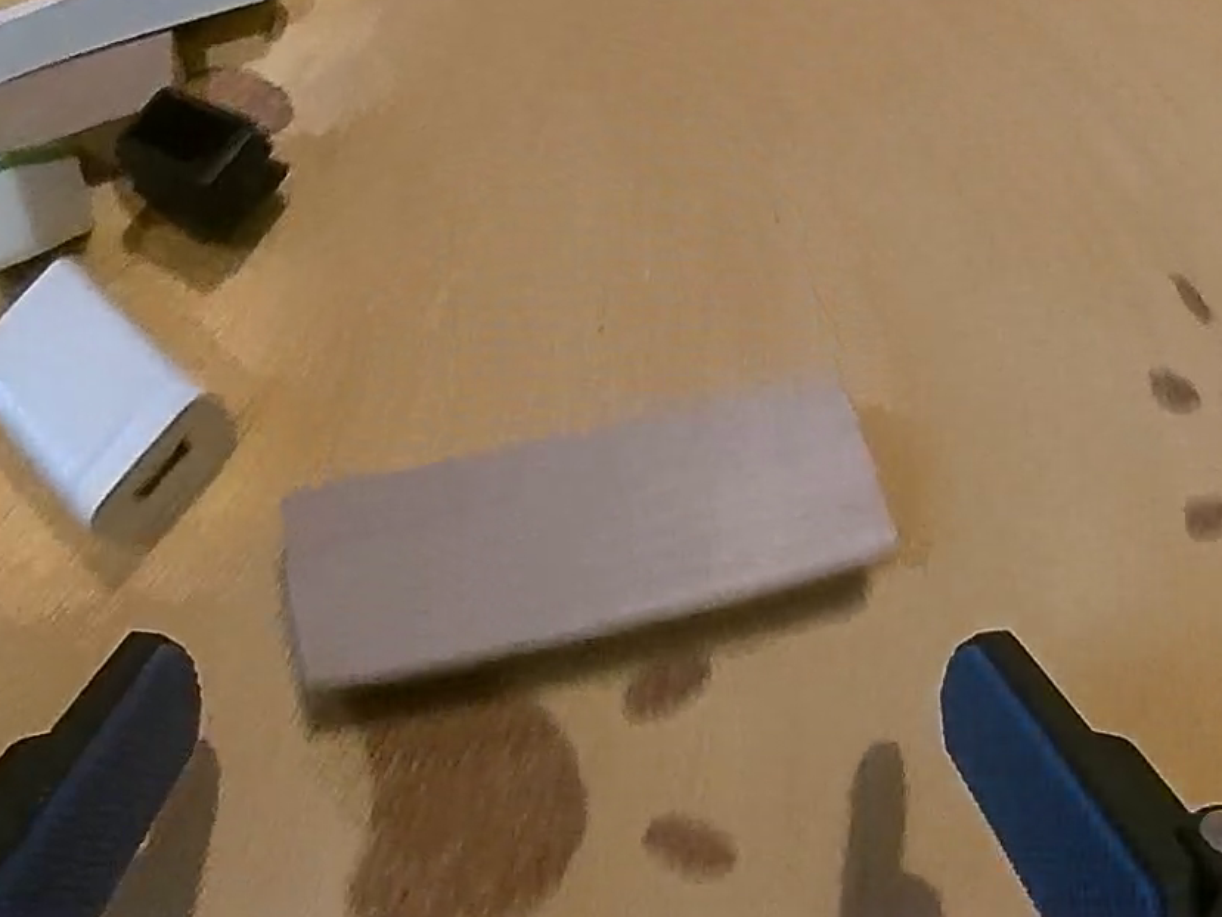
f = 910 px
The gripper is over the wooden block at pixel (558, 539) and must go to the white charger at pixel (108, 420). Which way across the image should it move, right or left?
Left

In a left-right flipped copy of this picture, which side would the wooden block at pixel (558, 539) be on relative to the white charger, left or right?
Left

